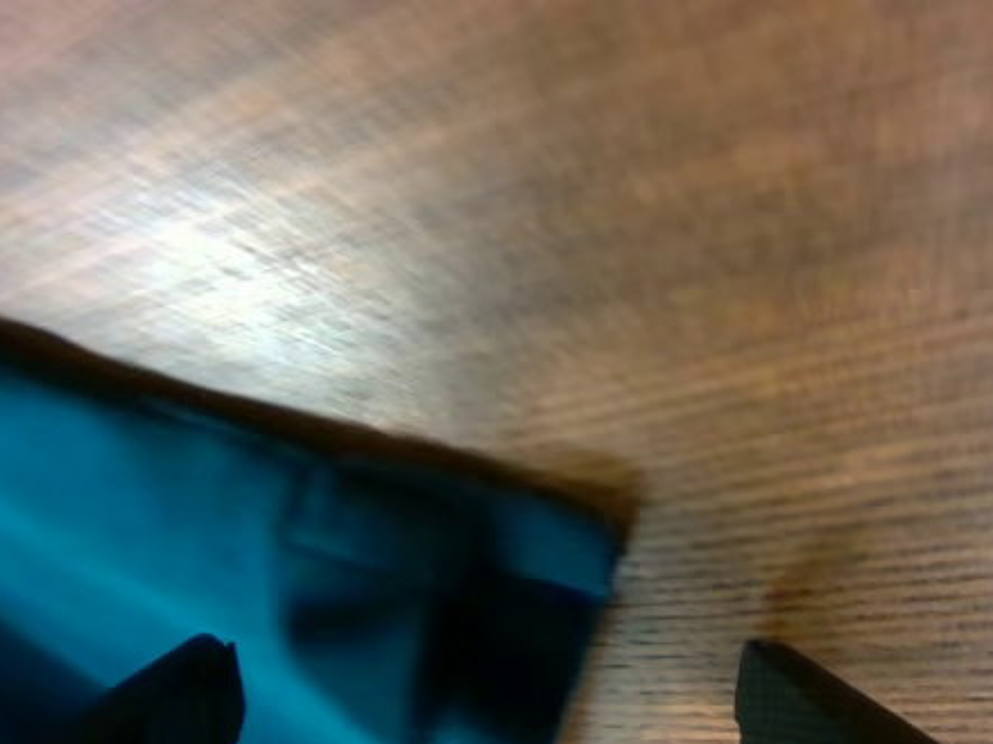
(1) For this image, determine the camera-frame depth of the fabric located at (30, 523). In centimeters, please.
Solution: 14.3 cm
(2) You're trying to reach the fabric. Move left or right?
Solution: Left
